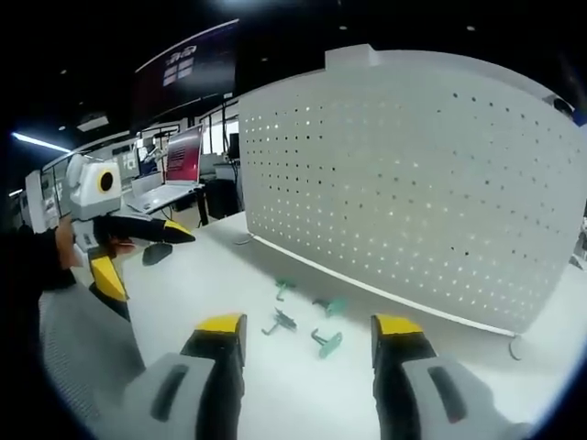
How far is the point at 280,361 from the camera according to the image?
0.20m

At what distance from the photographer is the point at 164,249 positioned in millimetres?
426

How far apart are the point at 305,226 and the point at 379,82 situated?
0.949 ft

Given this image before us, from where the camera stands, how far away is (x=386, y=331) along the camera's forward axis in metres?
0.08

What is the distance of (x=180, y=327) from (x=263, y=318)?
0.14 metres

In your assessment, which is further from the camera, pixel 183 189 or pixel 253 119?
pixel 183 189

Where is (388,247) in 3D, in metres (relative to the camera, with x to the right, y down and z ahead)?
(0.131, 0.037, 0.282)

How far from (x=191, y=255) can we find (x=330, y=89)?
1.577ft

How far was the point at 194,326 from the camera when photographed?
0.24 meters

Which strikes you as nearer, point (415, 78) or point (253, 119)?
point (415, 78)

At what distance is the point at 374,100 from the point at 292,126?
158 mm

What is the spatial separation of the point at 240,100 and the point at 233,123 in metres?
4.32

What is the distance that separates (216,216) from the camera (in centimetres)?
265.2

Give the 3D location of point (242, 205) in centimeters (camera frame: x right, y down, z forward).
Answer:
(-87.8, -26.6, 264.1)

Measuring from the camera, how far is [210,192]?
2545 mm

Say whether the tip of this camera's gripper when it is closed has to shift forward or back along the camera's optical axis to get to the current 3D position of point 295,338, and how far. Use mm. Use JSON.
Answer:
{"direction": "forward", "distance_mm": 113}

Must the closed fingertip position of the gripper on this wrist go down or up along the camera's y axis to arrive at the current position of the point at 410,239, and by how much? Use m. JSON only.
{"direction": "up", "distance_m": 0.033}

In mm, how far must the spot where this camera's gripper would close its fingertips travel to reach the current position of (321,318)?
175

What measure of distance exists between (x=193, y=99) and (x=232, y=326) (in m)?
0.73

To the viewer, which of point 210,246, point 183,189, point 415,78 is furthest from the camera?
point 183,189

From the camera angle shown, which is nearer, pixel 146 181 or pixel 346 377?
pixel 346 377

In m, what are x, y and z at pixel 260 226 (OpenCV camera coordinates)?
(-0.110, 0.006, 0.482)

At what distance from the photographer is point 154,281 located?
324 millimetres

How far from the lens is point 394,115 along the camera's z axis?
0.680 ft

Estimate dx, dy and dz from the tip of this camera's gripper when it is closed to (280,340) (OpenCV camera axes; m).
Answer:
(-0.046, 0.109, 0.110)

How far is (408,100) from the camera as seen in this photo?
186mm

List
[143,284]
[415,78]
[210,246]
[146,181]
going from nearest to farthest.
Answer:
1. [415,78]
2. [143,284]
3. [210,246]
4. [146,181]
